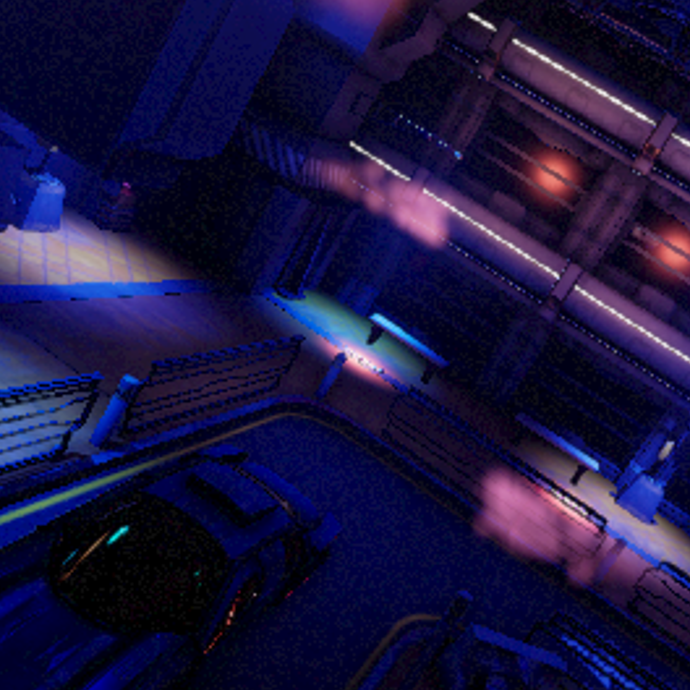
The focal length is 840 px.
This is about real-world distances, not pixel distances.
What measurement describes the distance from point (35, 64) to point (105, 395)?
11.6 m

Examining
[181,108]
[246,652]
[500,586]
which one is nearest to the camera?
[181,108]

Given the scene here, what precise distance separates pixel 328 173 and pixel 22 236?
8.22 metres

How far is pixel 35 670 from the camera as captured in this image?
6.99 m

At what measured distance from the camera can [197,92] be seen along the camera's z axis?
6.93 ft

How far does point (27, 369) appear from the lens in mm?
12983

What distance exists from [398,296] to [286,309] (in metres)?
4.73

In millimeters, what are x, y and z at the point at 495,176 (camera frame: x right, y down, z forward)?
(4493, -4923, 23942)

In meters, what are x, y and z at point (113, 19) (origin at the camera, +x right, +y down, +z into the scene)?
(-0.54, -0.79, 2.12)

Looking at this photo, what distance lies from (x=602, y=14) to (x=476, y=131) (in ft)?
17.8

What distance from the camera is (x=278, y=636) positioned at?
1056cm

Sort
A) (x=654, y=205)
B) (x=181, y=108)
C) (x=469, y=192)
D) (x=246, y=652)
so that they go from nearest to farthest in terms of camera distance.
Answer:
(x=181, y=108)
(x=246, y=652)
(x=654, y=205)
(x=469, y=192)

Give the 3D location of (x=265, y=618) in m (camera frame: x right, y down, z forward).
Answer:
(-0.92, 3.42, 10.76)

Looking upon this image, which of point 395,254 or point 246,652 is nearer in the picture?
point 246,652

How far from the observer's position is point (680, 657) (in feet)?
50.0

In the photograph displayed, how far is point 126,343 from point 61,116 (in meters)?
13.6

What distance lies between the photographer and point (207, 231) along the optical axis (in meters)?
21.8

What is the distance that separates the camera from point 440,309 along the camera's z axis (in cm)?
2497

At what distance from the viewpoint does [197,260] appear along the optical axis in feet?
70.5

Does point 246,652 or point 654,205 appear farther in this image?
point 654,205

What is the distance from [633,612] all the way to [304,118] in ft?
45.9

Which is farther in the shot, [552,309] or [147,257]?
[552,309]

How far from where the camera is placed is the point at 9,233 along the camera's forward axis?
17237 mm
